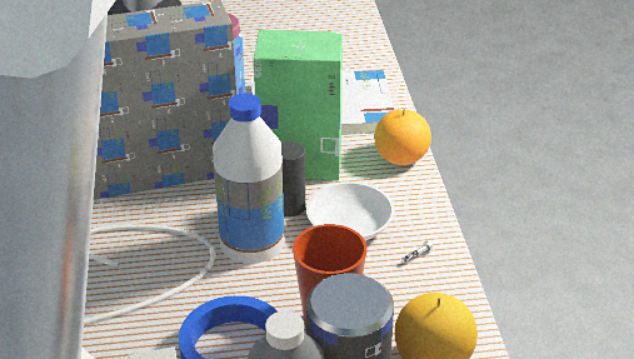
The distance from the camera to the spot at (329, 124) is 112.0 cm.
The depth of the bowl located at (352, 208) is 112.2 cm.
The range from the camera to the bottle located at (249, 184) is 99.5 cm.
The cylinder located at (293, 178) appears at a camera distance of 108.5 cm.
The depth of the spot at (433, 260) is 106.1 cm.
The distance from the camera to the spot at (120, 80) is 106.1 cm.
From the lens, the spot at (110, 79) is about 105.7 cm away.
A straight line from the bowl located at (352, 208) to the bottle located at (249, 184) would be 16.6 cm long.
